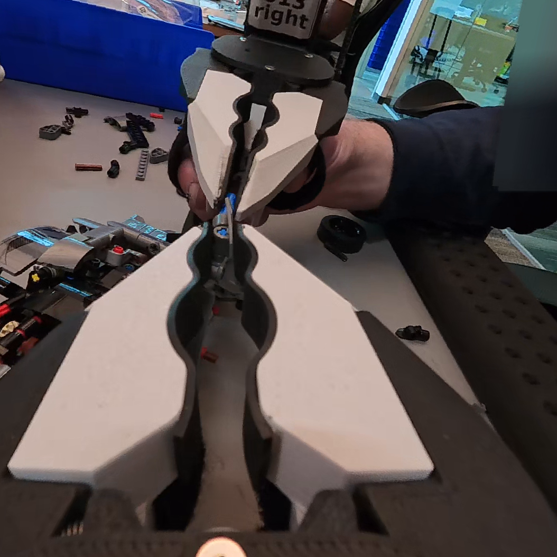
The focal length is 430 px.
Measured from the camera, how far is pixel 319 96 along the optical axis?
23.0 centimetres

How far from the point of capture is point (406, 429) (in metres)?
0.07

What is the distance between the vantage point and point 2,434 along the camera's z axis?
63mm

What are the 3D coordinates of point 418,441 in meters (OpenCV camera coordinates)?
(0.021, 0.026, 0.071)

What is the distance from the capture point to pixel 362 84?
15.089ft

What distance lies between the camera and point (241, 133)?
19.4 cm

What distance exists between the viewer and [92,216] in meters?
0.31

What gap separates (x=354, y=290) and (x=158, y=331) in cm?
26.8

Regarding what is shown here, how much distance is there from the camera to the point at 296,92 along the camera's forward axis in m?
0.23

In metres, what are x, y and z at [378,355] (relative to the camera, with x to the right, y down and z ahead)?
(0.018, 0.015, 0.087)

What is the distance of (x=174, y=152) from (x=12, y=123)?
27.7 cm

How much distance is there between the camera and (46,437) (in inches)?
2.52
